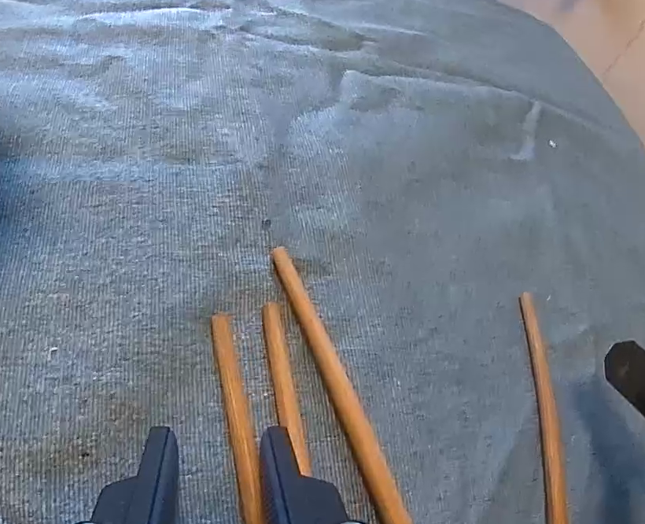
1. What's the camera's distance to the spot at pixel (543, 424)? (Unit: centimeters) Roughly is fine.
17cm.
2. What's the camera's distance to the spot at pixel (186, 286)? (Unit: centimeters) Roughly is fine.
14cm.
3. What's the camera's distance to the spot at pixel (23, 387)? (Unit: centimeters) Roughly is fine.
11cm.
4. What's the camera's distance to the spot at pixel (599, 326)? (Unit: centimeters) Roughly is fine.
21cm.
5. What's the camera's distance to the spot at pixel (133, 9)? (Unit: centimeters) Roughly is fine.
22cm.
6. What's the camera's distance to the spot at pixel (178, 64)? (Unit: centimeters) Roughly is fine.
20cm.
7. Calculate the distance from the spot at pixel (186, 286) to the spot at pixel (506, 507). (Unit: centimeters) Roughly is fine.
13cm or so.
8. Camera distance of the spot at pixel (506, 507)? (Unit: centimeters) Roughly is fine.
Close to 14cm.
